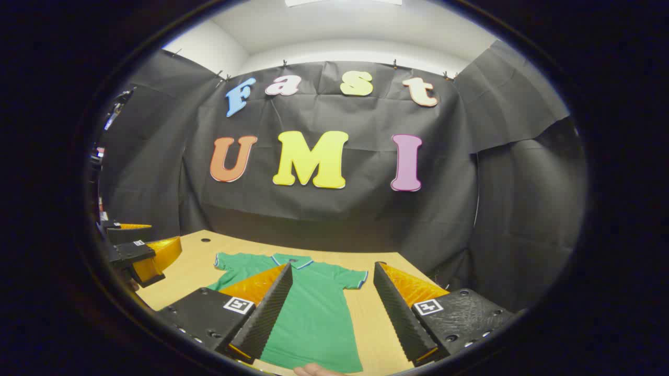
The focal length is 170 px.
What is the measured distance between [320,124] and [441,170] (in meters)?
0.675

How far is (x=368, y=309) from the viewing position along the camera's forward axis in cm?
34.7

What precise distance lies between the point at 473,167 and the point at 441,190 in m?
0.267

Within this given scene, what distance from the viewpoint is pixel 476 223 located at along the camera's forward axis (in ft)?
1.939

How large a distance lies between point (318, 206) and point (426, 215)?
1.731ft

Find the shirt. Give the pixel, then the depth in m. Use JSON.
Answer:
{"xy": [308, 308], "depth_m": 0.342}

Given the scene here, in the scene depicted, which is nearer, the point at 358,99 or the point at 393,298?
the point at 393,298

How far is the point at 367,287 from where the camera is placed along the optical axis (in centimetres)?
46.8

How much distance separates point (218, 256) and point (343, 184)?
2.160ft

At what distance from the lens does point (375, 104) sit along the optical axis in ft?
2.612

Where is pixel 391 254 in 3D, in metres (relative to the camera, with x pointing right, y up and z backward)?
(0.283, -0.356, -0.767)

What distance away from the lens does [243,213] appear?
747 mm

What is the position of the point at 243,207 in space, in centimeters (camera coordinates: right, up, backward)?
(-46.7, -8.3, -74.7)

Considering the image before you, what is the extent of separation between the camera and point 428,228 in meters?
0.713

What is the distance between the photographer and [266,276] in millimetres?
110

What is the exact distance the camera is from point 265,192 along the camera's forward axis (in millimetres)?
758

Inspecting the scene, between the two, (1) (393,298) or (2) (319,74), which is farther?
(2) (319,74)

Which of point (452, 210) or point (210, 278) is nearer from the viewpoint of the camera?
point (210, 278)
